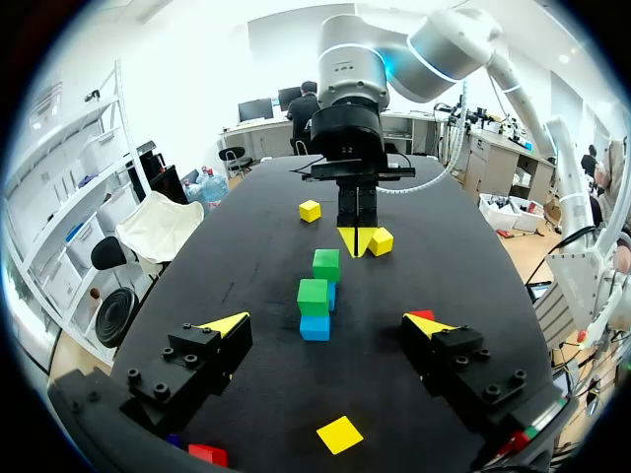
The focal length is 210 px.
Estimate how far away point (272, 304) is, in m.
0.272
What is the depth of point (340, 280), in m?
0.298
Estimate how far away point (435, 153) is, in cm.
239.8
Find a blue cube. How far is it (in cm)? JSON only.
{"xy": [314, 327], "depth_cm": 21.0}
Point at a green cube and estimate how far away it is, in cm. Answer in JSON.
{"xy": [314, 290], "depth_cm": 21.6}
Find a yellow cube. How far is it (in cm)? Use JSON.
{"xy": [382, 240], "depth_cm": 30.8}
